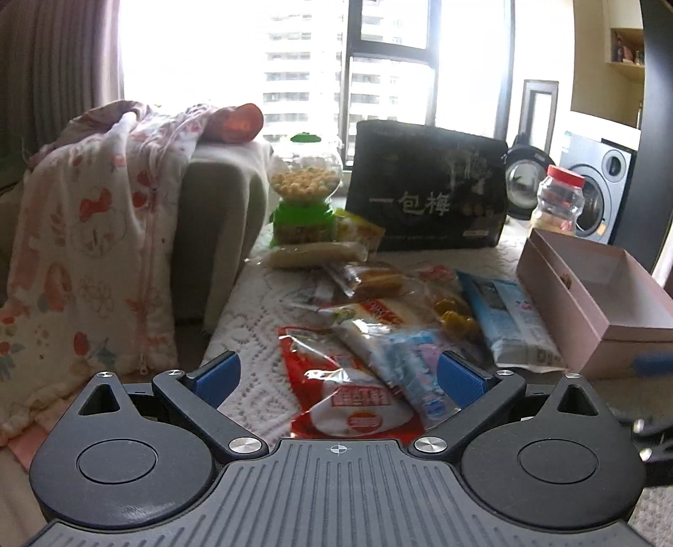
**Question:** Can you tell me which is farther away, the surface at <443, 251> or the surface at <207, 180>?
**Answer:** the surface at <443, 251>

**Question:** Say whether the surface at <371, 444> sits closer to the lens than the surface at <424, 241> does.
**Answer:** yes

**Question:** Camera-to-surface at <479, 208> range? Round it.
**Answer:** 0.40 meters

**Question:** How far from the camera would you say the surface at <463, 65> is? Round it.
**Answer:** 1.96 meters

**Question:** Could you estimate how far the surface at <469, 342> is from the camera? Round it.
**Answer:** 0.25 meters

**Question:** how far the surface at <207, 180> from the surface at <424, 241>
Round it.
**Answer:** 0.28 meters

